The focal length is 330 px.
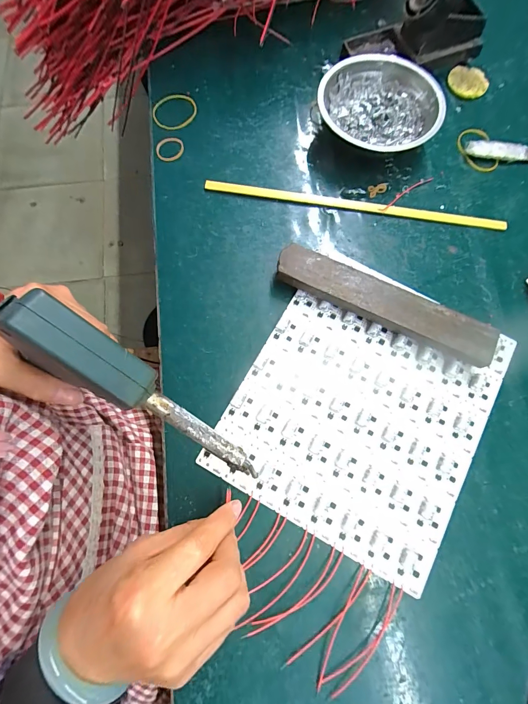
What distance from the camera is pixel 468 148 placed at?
36.4 centimetres

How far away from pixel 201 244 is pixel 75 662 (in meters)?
0.325

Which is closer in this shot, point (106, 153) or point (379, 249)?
point (379, 249)

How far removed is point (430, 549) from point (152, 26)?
63.3 cm

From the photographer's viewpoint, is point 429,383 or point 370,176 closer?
point 429,383

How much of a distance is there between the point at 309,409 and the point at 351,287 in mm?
116

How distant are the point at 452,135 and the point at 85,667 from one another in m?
0.573

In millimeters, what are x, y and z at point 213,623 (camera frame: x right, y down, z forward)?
(-29, 157, 189)

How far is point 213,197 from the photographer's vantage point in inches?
13.76

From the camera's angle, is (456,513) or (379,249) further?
(379,249)

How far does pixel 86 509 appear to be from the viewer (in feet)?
0.907

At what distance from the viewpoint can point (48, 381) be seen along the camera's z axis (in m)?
0.219

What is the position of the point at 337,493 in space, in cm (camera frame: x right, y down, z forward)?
(6.1, 11.8, 27.1)

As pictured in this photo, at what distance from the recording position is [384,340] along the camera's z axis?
1.010 ft

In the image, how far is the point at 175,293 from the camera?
1.042 feet

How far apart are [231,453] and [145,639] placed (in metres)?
0.104

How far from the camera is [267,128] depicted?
377 millimetres

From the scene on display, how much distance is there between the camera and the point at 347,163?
1.157 ft

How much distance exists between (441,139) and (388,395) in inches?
12.18

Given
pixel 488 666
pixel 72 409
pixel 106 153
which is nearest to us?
pixel 488 666

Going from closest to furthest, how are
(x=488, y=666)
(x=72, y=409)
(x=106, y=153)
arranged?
(x=488, y=666), (x=72, y=409), (x=106, y=153)

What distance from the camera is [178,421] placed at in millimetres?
208

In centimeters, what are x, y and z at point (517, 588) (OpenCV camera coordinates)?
(20.1, 18.7, 25.9)
